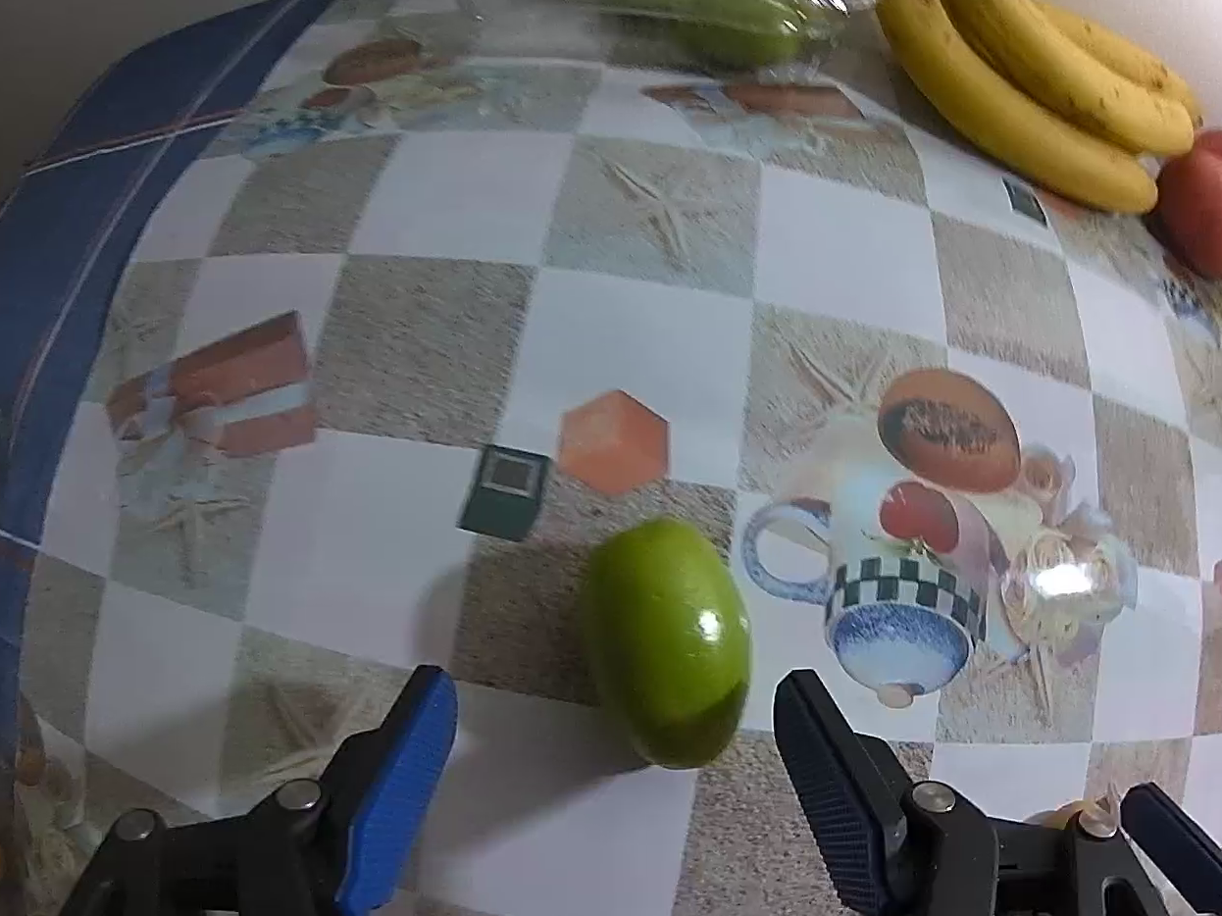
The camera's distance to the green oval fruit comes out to 4.5 inches.
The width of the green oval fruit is 1.4 inches.
